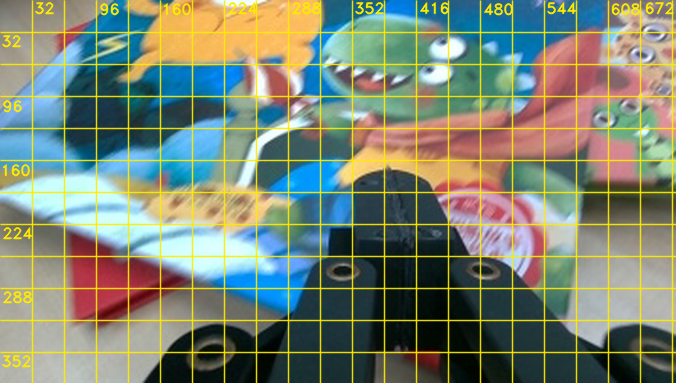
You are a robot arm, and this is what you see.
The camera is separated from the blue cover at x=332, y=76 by 14.9 cm.
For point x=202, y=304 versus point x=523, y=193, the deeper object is point x=202, y=304.
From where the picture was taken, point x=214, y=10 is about 18.5 cm away.
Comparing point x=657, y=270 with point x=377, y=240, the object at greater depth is point x=657, y=270.
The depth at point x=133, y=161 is 14.5 cm.
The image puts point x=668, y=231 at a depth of 12.8 cm.
